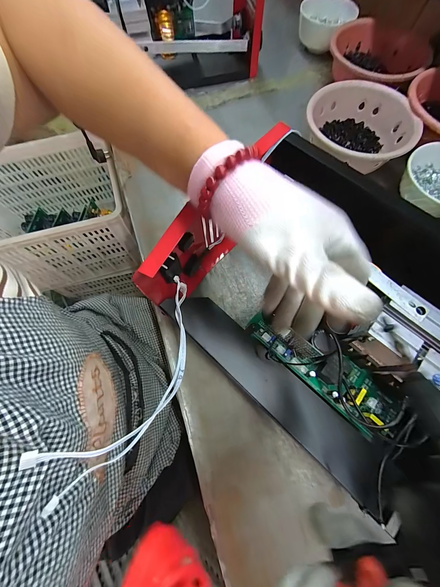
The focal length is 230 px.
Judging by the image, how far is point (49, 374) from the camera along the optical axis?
181 millimetres

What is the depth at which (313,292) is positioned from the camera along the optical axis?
13.5cm

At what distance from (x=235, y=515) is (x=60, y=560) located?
181mm

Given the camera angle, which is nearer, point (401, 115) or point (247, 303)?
point (247, 303)

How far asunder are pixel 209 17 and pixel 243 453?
31.69 inches

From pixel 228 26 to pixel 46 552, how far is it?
85.5 centimetres

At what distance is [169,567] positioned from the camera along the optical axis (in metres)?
0.224

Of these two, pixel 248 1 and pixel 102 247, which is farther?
pixel 102 247

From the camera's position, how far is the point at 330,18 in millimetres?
514

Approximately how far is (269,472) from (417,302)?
0.840 ft

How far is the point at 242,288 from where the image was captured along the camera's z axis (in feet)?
1.150

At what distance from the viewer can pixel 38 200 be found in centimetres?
86.0

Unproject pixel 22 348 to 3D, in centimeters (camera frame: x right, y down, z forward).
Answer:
(-14.7, 4.1, 16.8)

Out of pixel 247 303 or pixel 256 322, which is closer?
pixel 256 322

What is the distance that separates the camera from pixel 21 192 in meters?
0.818

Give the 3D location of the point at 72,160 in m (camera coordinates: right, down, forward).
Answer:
(-0.505, -0.456, 0.779)

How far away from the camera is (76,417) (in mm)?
186

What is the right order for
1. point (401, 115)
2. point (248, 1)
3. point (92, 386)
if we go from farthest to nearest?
point (248, 1) > point (401, 115) > point (92, 386)

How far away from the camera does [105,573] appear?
64.6 centimetres

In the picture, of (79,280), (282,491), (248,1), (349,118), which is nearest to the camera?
(282,491)

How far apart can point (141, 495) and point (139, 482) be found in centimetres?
1.8

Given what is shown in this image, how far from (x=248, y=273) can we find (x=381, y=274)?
17.4 centimetres

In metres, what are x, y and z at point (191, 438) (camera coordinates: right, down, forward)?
(-0.036, 0.182, 0.284)
